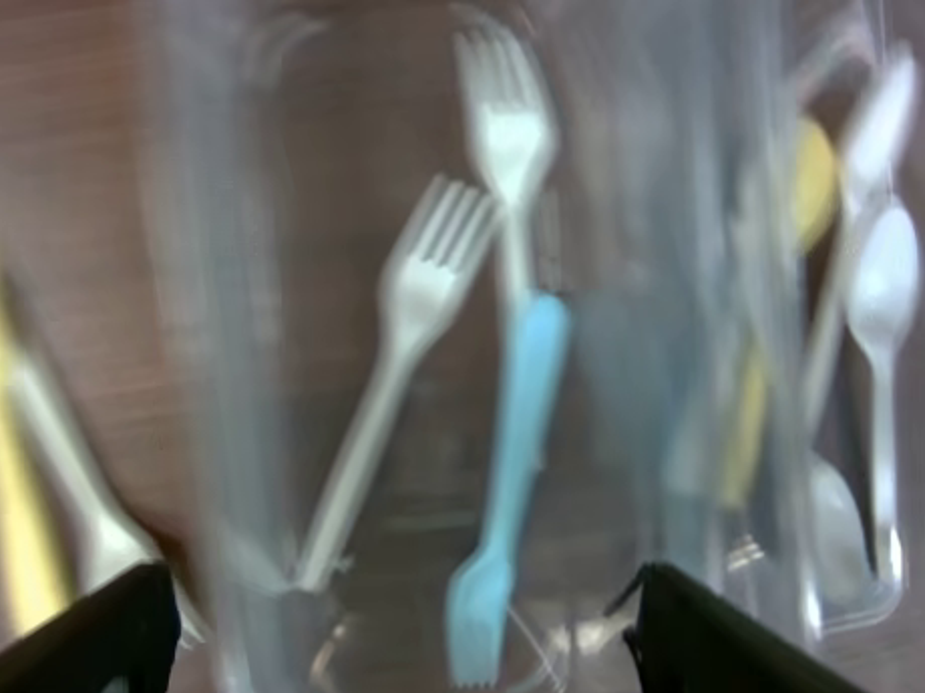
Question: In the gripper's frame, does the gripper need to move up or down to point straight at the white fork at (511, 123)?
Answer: up

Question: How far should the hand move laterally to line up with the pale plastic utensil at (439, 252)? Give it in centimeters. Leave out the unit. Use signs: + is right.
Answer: 1.1

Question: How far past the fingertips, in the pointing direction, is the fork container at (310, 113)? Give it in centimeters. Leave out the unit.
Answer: 18.4

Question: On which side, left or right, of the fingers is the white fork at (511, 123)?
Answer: right

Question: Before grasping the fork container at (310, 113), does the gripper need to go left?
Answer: yes

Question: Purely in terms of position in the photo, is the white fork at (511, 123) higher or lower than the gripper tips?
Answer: higher

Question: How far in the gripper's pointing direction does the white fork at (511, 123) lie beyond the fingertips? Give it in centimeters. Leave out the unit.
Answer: 19.2

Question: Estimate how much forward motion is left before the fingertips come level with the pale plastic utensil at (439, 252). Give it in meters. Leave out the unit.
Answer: 0.173

